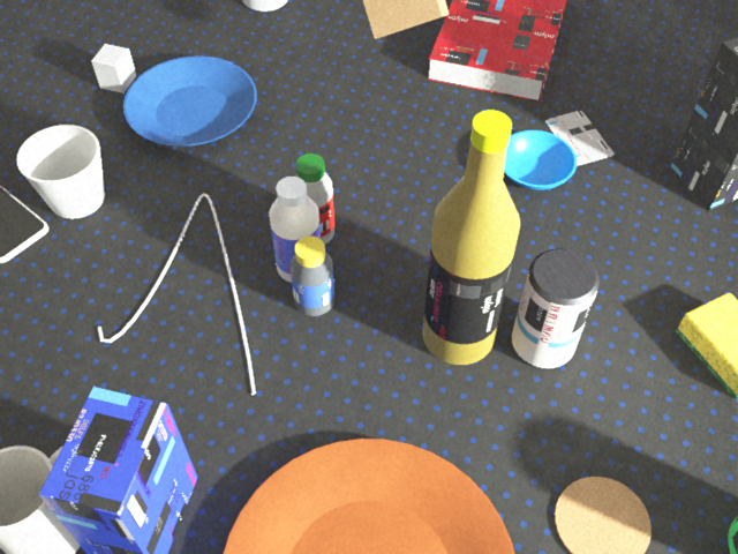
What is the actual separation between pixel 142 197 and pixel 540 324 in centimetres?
49.8

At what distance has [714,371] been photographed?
0.858 m

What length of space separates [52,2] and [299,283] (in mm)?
674

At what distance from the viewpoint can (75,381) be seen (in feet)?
2.808

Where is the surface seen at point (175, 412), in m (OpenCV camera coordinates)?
(-0.192, 0.135, 0.835)

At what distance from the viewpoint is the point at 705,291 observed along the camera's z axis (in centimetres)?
92.3

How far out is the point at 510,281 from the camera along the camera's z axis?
93.1cm

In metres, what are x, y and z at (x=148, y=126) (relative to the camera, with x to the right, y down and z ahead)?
(-0.278, -0.190, 1.059)

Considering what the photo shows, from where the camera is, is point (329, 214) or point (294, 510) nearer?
point (294, 510)

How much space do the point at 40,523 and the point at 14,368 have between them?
0.232 metres

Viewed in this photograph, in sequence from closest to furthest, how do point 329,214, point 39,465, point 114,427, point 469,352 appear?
point 114,427
point 39,465
point 469,352
point 329,214

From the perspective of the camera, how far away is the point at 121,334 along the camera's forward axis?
0.887 m

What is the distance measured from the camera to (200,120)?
1.077 metres

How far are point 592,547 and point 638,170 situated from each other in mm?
484

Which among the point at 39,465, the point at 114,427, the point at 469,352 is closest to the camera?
the point at 114,427

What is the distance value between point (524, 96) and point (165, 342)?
1.852 ft

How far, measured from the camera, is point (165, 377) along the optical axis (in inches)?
33.80

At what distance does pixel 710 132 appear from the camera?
94.0 cm

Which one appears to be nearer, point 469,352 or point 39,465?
point 39,465

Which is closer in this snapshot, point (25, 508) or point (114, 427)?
point (114, 427)

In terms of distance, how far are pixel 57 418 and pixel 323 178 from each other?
1.189 feet

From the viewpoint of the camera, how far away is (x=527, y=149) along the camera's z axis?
40.92 inches

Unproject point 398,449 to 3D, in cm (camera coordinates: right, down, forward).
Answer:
(2.8, 16.2, 79.2)
